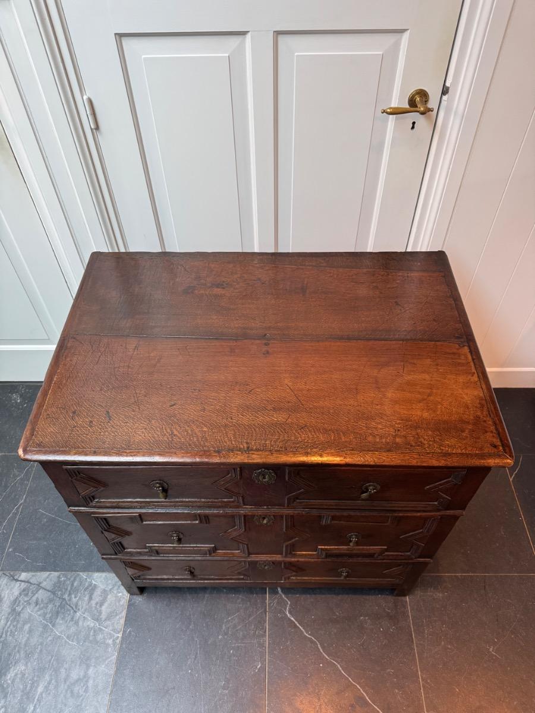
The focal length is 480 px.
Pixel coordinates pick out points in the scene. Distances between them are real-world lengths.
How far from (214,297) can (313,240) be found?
17.5 inches

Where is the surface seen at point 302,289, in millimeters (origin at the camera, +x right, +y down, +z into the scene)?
(94, -179, 1261)

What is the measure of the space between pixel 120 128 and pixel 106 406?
2.46ft

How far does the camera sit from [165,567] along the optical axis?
1353 mm

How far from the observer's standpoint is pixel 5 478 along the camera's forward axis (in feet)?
5.74

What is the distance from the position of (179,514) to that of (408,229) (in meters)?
1.06

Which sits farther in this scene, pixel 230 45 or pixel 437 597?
pixel 437 597

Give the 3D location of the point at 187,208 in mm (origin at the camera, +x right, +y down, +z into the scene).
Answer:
(-241, -447, 1434)

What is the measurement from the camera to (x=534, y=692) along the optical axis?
131cm

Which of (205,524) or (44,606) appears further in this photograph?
(44,606)

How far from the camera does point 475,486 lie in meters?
1.04

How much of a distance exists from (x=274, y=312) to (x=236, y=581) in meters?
0.81

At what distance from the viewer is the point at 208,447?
3.15 feet

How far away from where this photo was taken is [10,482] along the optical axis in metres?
1.74

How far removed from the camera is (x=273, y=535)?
1209 millimetres

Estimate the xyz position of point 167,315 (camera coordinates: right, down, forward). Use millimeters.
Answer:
(-252, -104, 1204)

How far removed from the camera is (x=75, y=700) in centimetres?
131

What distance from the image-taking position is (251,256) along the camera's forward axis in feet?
4.42

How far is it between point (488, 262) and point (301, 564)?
109 centimetres

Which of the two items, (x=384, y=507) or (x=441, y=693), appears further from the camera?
(x=441, y=693)

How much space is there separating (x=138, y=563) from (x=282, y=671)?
1.68 feet
